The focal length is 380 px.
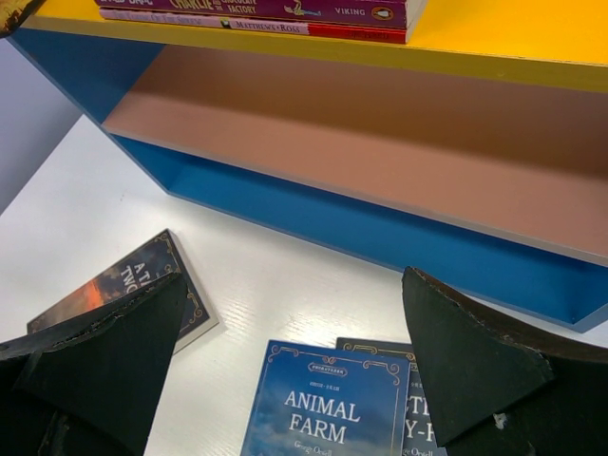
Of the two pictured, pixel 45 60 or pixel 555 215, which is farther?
pixel 45 60

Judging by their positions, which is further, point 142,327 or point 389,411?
point 389,411

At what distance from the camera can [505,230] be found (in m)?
0.247

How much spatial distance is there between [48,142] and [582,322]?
0.807 m

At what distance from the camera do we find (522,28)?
146 millimetres

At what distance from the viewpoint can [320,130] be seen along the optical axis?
32.0 centimetres

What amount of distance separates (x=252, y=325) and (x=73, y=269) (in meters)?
0.274

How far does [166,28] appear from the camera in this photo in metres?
0.214

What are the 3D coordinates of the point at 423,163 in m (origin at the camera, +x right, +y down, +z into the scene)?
(0.089, -0.050, 0.282)

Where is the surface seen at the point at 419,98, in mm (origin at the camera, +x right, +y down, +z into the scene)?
(94, -109, 308)

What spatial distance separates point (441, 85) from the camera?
0.309 meters

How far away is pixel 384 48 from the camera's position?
0.533 feet

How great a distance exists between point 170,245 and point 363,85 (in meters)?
0.290

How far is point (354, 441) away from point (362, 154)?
0.234 meters

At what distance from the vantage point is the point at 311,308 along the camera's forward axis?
399mm

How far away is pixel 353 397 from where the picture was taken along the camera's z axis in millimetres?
322

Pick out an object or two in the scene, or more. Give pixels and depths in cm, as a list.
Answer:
- Animal Farm book (323, 414): 32.6 cm

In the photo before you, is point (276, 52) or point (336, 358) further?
point (336, 358)
